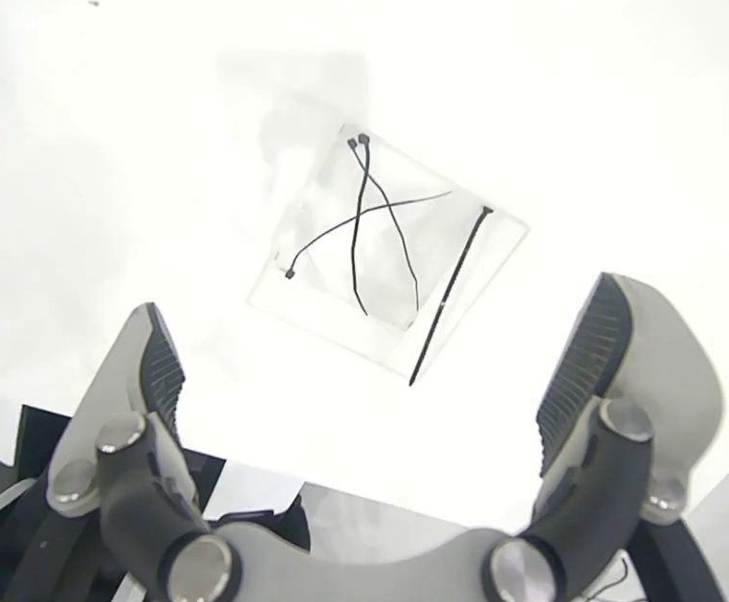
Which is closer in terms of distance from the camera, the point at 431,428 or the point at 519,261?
the point at 519,261

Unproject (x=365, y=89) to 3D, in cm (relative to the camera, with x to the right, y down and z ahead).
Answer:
(0.1, -9.7, 18.7)

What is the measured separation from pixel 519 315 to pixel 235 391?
17.5 cm

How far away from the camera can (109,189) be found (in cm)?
20.7

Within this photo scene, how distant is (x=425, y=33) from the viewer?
0.176m

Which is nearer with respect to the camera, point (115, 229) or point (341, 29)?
point (341, 29)

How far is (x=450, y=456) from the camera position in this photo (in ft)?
0.955

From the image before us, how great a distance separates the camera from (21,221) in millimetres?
215

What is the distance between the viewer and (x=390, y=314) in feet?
0.790

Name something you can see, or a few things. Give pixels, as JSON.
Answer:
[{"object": "clear sheet", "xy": [321, 306]}]

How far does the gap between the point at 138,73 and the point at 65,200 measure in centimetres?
7.5

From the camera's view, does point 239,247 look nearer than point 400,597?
No

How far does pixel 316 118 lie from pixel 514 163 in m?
0.097

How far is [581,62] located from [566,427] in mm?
171

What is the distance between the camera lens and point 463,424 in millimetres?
278

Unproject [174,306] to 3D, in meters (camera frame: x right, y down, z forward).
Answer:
(-0.105, 0.002, 0.238)

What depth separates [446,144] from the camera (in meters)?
0.198

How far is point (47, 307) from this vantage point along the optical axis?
237mm
